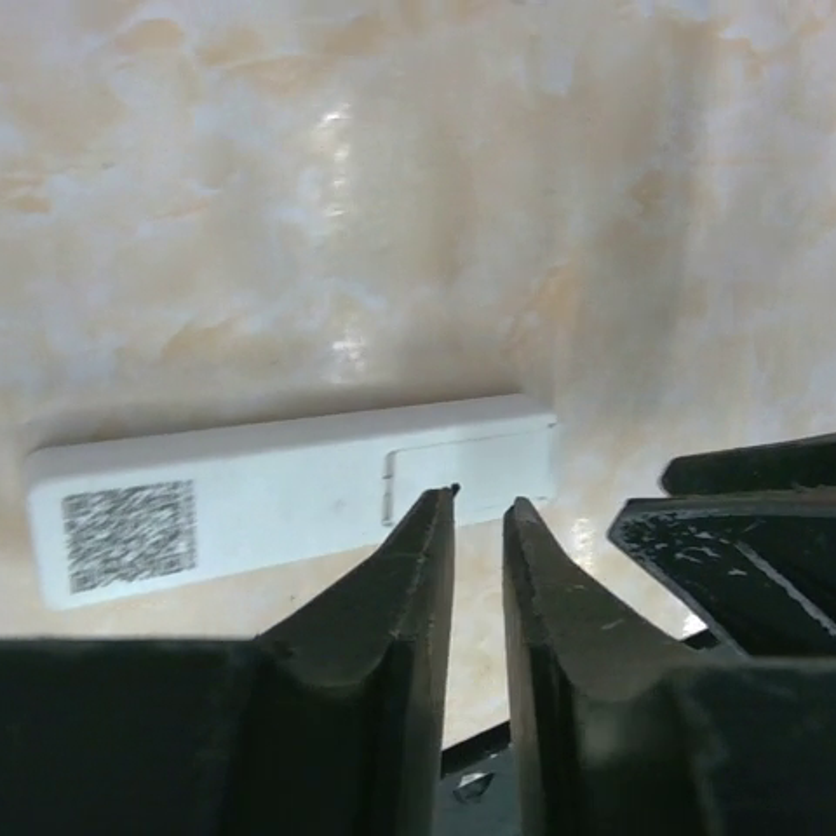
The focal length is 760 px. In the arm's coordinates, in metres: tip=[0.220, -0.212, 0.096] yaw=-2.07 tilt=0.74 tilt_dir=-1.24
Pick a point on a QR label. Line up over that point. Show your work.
QR label: pixel (129, 523)
Spot straight below the gripper: (316, 399)
Offset right in the picture ≈ -0.056 m
Offset up in the picture ≈ -0.016 m
Picture right, in the arm's axes = (cos(yaw), sin(yaw)) = (cos(-2.07), sin(-2.07)) = (-0.479, -0.878)
Picture up, in the arm's axes = (-sin(yaw), cos(yaw)) = (0.878, -0.479)
Move = offset right * picture right + offset up * picture up = -0.056 * (-0.479, -0.878) + (-0.016) * (0.878, -0.479) = (0.013, 0.057) m
New position = tip + move = (0.220, -0.212) + (0.013, 0.057) = (0.233, -0.155) m
Length of the move = sqrt(0.013^2 + 0.057^2) = 0.058 m
Lined up already (within 0.02 m)? 0.058 >= 0.02, so no
